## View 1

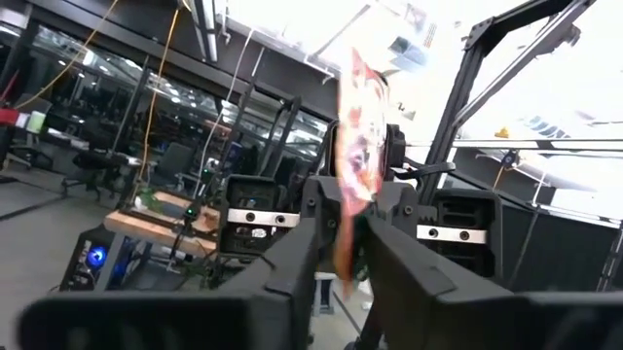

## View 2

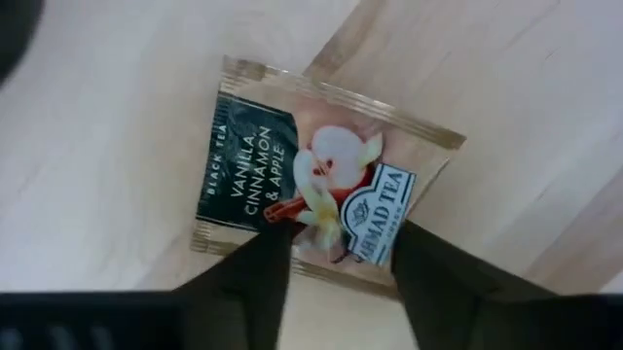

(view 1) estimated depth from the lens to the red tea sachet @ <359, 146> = 0.11 metres
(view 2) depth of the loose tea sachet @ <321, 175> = 0.08 metres
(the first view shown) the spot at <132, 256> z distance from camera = 2.50 metres
